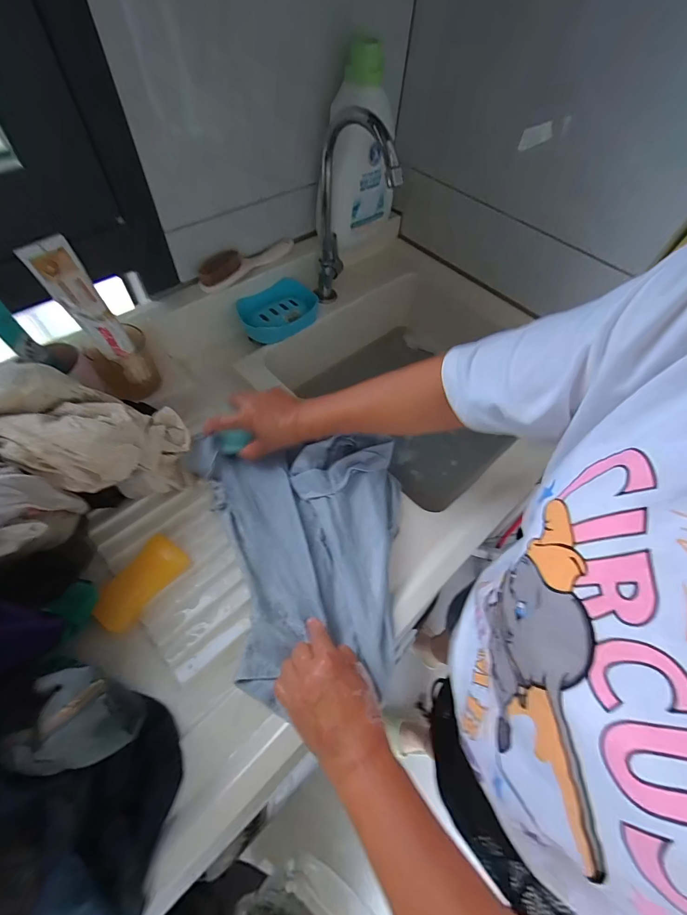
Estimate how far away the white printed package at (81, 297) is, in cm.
50.2
